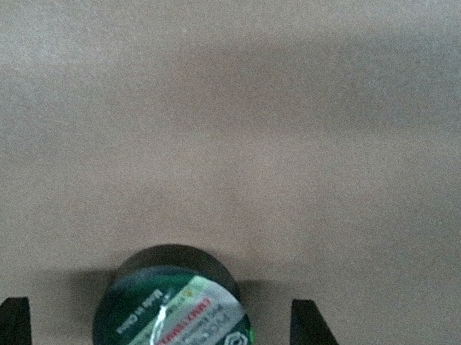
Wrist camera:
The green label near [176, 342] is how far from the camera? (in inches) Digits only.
5.7
